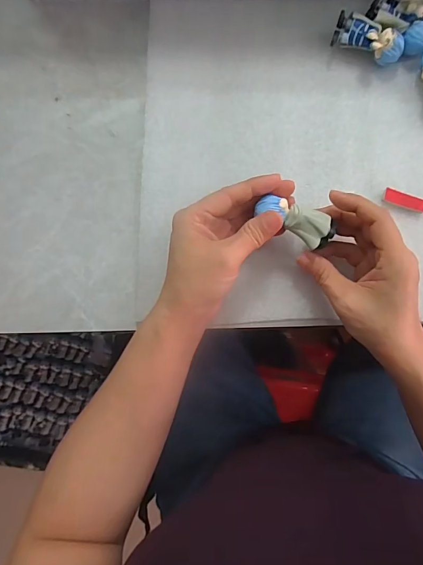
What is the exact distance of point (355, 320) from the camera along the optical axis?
27.2 cm

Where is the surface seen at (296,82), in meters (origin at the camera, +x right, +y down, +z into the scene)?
(0.080, -0.187, 0.346)

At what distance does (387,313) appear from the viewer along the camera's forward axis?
26.3 centimetres

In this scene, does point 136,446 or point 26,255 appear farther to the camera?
point 26,255

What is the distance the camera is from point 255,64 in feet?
1.151

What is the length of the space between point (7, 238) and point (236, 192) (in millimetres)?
210

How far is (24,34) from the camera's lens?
1.243 feet

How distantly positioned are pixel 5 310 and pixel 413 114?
400mm

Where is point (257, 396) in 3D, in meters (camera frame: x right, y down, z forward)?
(0.065, 0.154, 0.530)

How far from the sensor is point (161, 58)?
0.356 metres

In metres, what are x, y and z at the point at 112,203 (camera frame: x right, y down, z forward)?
(-0.087, -0.072, 0.352)

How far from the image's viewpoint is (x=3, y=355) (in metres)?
1.064

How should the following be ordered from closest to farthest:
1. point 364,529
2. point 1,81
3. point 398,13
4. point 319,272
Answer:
point 364,529 → point 319,272 → point 398,13 → point 1,81

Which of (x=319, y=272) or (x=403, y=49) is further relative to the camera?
(x=403, y=49)

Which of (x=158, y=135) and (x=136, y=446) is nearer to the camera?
(x=136, y=446)

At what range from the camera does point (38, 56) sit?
376mm

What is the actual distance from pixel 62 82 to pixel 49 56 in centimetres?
3.2

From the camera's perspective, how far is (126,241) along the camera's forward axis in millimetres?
341

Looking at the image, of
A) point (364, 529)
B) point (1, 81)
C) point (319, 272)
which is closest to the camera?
point (364, 529)

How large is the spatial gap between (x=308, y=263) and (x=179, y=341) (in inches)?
4.58

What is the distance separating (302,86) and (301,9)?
3.09 inches

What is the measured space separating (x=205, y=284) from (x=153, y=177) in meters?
0.127

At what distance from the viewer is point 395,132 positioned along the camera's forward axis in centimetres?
33.1
